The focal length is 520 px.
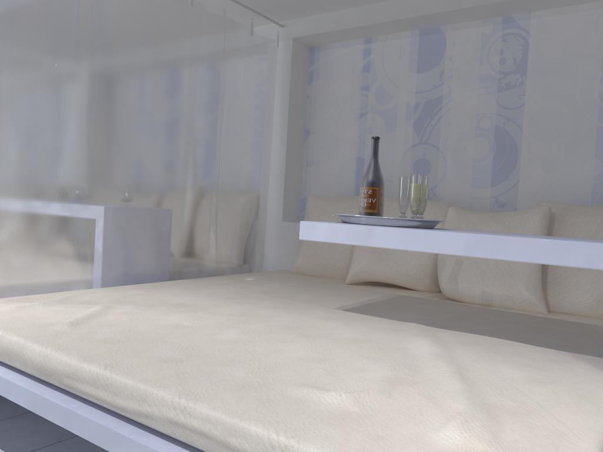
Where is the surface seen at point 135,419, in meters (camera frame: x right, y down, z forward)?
(-0.35, 0.41, 1.11)

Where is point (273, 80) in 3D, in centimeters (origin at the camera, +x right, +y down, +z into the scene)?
(-18, -93, 335)

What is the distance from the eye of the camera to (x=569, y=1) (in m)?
2.56

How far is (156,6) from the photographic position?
102 inches

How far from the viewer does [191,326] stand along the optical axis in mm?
1645

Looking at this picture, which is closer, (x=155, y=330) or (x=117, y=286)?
(x=155, y=330)

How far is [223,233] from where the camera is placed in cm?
309

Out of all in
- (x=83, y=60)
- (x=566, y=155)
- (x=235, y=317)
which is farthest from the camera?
(x=566, y=155)

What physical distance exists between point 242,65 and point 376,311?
5.82 feet

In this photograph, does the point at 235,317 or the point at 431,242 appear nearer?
the point at 431,242

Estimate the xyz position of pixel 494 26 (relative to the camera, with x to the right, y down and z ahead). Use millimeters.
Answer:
(1043, -1078, 2823)

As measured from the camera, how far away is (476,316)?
2.11 metres

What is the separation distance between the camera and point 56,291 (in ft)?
7.45

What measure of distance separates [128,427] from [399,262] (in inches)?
72.4

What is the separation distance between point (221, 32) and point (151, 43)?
523 mm

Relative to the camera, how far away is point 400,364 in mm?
1336

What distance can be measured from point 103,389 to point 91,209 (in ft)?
4.56

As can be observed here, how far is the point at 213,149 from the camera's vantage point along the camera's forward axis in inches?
117

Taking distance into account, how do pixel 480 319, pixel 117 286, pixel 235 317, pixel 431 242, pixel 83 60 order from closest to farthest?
pixel 431 242 < pixel 235 317 < pixel 480 319 < pixel 83 60 < pixel 117 286

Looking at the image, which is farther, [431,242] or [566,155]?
[566,155]

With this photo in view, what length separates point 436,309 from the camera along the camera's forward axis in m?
2.21

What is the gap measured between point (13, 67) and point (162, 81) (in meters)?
0.73

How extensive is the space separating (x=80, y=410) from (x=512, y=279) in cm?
184
